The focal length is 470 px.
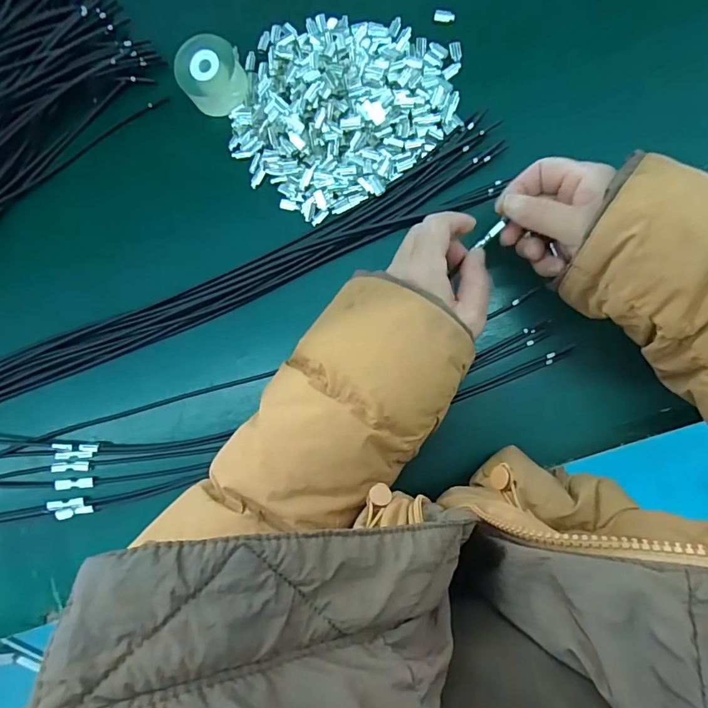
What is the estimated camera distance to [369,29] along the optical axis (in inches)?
16.07

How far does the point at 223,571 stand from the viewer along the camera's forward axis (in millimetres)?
135

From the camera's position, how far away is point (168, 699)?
12.0cm

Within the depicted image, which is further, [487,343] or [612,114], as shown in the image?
[612,114]

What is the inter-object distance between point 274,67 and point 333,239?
15.9 cm

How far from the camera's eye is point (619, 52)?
1.390 ft

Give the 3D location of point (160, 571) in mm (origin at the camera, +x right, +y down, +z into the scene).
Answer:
(-53, 60, 129)

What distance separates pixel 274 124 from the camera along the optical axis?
0.398 meters

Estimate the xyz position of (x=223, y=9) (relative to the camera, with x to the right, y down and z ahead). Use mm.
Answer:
(-118, -313, 425)

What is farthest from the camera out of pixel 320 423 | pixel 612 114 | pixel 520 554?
pixel 612 114

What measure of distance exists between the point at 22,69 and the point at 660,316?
52.8cm

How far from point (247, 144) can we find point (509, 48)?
0.280m

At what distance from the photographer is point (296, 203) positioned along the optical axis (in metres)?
0.409

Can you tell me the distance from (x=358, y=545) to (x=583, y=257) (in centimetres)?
22.6

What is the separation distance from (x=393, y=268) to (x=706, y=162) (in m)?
0.284

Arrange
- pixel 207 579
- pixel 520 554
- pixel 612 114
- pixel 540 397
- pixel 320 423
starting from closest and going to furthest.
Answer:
pixel 207 579, pixel 520 554, pixel 320 423, pixel 540 397, pixel 612 114

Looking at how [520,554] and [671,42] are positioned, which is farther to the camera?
[671,42]

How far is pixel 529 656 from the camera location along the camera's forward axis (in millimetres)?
179

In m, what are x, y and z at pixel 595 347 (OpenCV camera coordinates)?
(0.196, -0.005, 0.380)

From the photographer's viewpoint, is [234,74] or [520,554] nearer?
[520,554]

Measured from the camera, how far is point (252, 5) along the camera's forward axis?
426 mm

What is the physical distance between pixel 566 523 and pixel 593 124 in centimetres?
36.2

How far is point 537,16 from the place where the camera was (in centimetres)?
45.2
